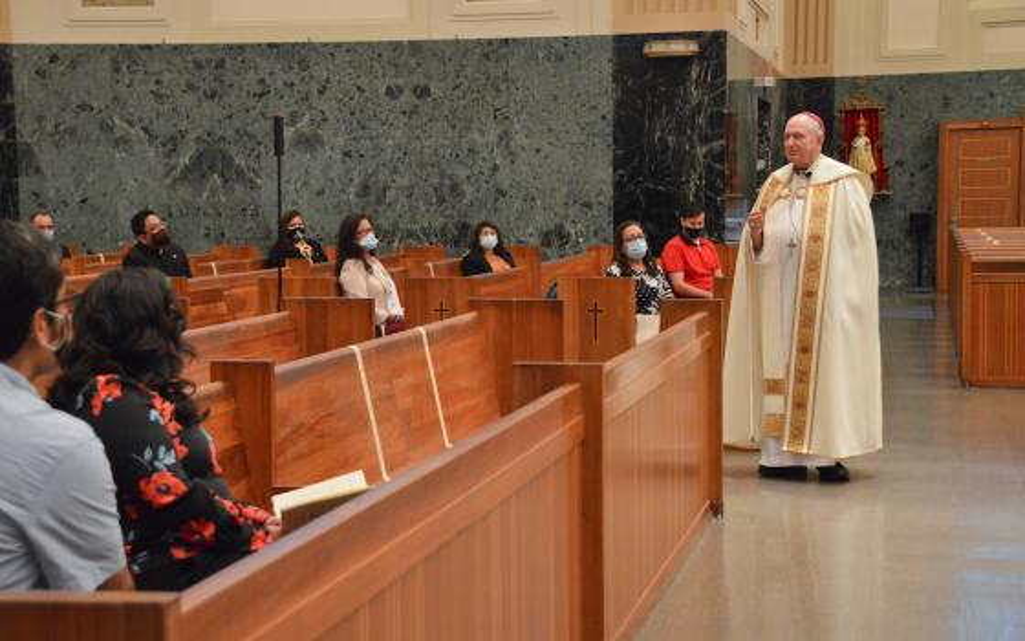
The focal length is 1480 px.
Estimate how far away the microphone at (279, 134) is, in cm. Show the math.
Edge pixels: (279, 115), (279, 157)
Physical span across the view ~ 29.8 cm
Span in the image = 157 - 115 = 42 px
Depth = focal length * physical span / span in the image = 1480 * 29.8 / 42 = 1050.1 cm
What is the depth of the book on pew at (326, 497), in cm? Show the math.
Edge pixels: (276, 516), (364, 471)
Physical span across the view ~ 21.7 cm
Span in the image = sqrt((364 - 276)**2 + (516 - 471)**2) = 99 px
Depth = focal length * physical span / span in the image = 1480 * 21.7 / 99 = 324.4 cm
